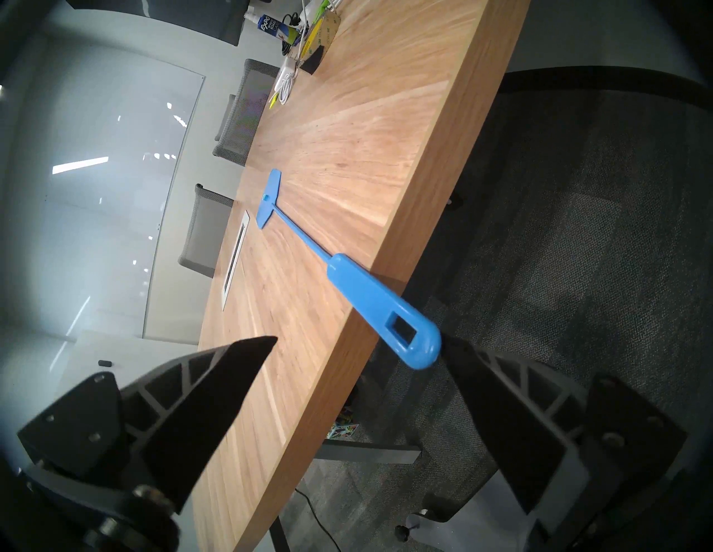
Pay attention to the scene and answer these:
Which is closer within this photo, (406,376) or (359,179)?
(359,179)

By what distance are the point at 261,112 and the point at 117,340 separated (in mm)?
2777

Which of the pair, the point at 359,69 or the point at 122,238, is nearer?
the point at 359,69

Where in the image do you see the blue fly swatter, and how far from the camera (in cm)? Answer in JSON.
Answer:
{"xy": [380, 305], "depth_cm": 13.5}

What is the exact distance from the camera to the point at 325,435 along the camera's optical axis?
22.0 centimetres

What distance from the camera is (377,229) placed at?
16.7cm

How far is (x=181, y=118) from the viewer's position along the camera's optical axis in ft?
7.375

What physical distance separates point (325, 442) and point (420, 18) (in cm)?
98.8

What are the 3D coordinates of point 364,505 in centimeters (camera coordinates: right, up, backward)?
(5.2, -109.0, -109.9)

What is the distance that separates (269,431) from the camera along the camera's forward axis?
0.812 ft

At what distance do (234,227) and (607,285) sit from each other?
1.077 metres

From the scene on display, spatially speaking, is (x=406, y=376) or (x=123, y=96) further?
(x=123, y=96)

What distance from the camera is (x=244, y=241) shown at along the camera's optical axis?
59.9cm

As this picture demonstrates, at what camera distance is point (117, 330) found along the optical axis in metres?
2.572

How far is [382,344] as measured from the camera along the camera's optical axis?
1237 mm

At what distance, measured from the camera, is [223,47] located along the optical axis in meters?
2.163

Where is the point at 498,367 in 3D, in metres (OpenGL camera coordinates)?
(0.042, -0.029, -0.075)

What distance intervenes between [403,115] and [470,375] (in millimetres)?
160
